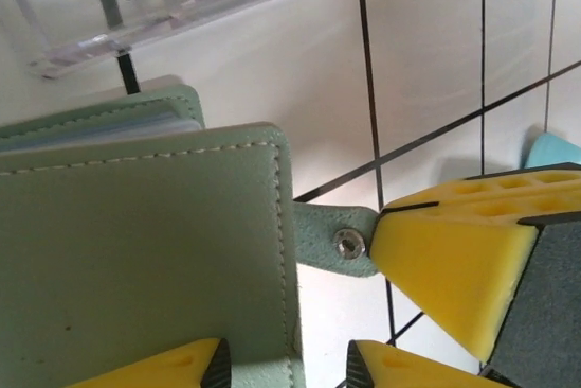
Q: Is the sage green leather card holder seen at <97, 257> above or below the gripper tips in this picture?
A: above
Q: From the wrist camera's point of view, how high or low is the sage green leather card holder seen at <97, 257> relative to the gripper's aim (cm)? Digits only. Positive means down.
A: -3
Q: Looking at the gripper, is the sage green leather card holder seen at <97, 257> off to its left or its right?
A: left
